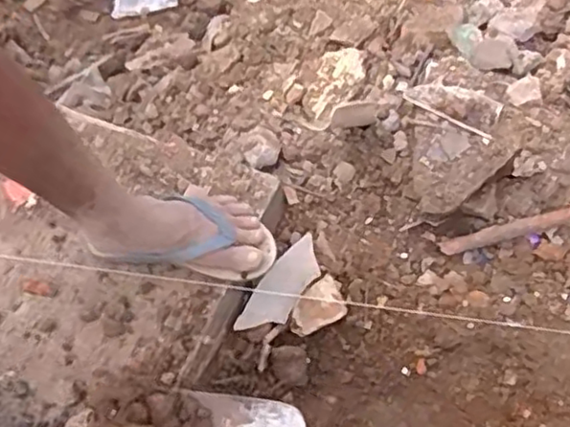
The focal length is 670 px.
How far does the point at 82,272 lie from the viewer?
3.280 feet

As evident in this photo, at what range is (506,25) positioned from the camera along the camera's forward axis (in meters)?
1.119

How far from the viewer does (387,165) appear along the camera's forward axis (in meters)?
1.022

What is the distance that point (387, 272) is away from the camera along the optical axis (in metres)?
1.020

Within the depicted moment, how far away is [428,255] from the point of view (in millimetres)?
1024

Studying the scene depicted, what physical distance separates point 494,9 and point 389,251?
19.21 inches

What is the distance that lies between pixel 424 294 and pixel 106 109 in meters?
0.805

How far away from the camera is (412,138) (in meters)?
1.004

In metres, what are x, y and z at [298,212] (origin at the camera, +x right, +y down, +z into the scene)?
(0.023, -0.002, 1.064)

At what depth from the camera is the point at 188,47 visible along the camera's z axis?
1.467 metres

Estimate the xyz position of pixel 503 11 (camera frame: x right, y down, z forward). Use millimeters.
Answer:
(378, -349, 1136)

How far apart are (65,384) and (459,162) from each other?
61.3 cm

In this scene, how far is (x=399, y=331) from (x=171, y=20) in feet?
3.539

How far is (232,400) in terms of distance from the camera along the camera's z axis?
701 mm

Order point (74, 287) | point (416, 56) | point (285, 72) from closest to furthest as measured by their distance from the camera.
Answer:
point (74, 287) < point (416, 56) < point (285, 72)

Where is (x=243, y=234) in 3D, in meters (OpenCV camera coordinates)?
(-0.056, 0.029, 0.947)

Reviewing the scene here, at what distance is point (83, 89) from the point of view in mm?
1486

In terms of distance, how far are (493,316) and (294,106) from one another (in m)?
0.487

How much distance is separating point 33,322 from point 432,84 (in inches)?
26.23

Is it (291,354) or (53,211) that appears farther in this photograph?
(53,211)

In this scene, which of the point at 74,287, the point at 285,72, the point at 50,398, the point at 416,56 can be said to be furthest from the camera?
the point at 285,72

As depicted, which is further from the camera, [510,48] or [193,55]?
[193,55]

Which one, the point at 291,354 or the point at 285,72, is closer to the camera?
the point at 291,354
